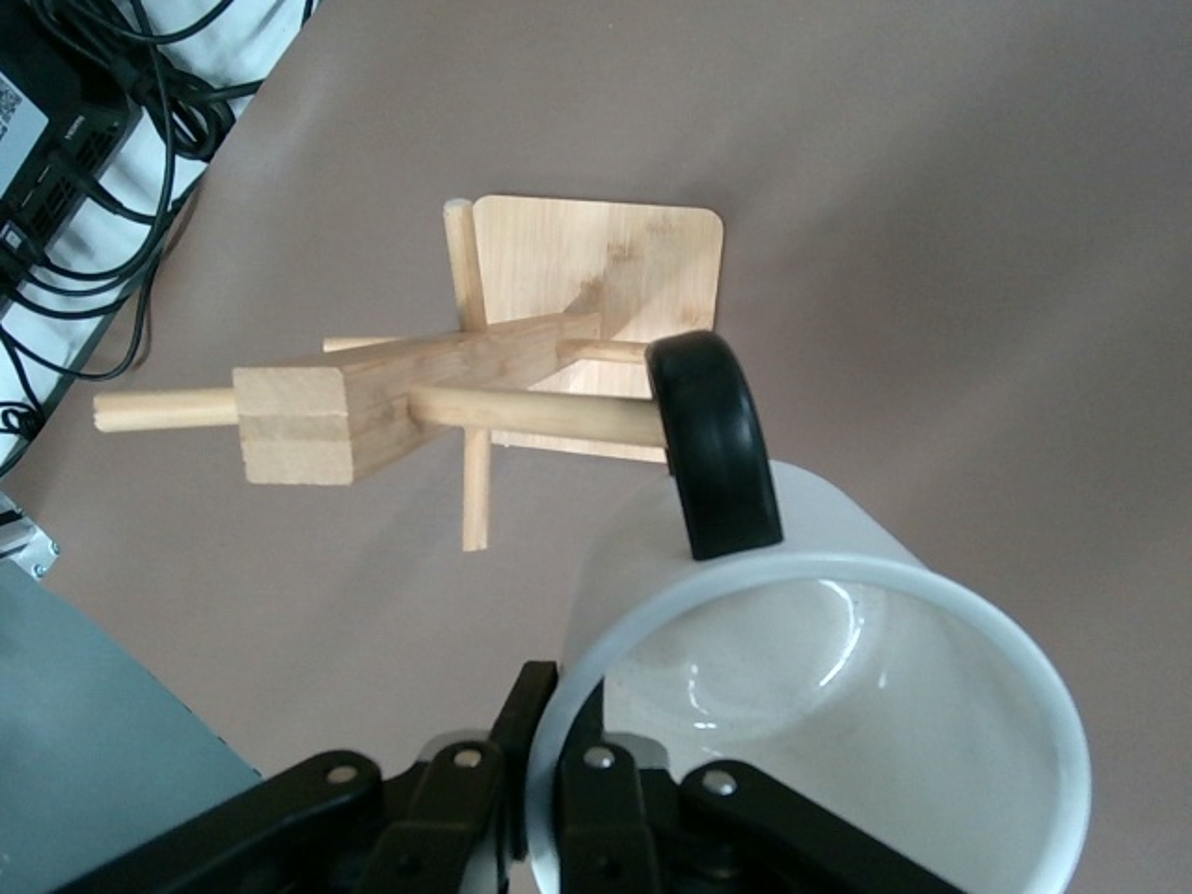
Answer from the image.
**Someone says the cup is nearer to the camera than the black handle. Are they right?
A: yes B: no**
B: no

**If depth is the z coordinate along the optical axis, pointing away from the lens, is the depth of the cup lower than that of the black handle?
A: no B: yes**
A: no

